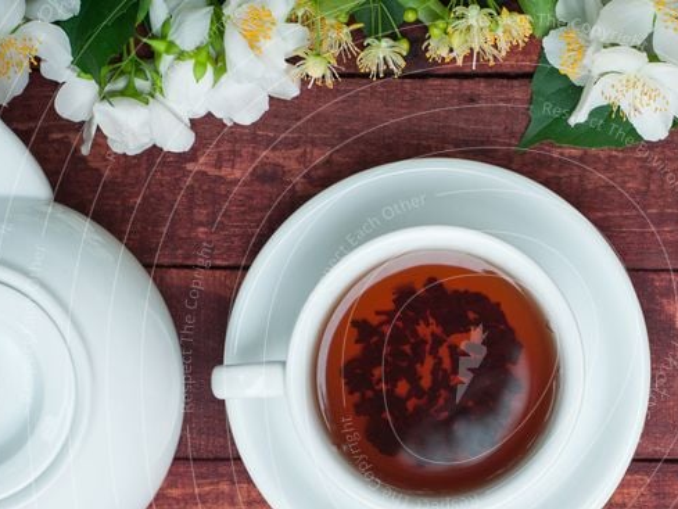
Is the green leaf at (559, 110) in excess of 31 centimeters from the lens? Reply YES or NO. YES
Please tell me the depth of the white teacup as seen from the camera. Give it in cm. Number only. 46
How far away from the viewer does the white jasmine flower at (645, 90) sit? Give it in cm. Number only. 48
